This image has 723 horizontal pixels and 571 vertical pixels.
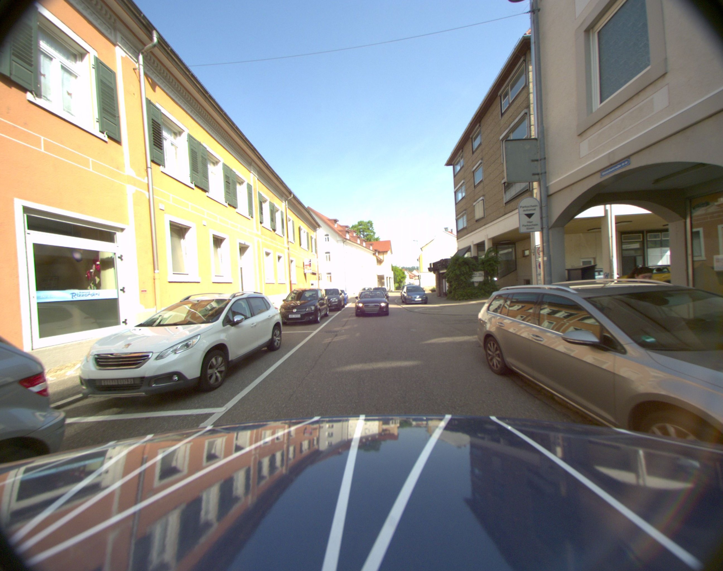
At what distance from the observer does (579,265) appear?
2022cm

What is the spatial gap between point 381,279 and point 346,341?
55.5 metres

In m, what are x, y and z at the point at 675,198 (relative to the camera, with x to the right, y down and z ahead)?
(7.14, -2.06, 5.80)

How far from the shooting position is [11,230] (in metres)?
4.23

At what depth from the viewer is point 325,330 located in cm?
1012

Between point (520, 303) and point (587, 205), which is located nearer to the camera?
point (520, 303)

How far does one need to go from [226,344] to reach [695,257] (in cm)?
1016

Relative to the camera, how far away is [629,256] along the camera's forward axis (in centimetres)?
2019

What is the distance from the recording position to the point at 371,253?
54.6 metres

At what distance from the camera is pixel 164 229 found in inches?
291

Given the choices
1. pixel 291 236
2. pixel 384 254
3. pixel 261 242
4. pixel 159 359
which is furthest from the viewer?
pixel 384 254

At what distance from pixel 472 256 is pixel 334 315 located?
15300 millimetres

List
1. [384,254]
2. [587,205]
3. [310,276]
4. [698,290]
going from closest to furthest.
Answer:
[587,205]
[698,290]
[310,276]
[384,254]

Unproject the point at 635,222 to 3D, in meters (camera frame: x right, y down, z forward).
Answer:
(17.50, -4.20, 16.32)

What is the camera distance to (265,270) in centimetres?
1443

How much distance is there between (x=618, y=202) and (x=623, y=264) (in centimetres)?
2052

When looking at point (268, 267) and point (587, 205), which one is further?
point (268, 267)

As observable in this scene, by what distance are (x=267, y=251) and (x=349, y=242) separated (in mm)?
26585

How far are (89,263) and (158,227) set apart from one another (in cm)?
172

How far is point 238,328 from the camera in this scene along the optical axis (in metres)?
4.76

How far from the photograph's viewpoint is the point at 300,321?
10.7 metres

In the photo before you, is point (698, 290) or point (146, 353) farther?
point (698, 290)

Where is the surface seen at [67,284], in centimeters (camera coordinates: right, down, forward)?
(-731, -10, 629)
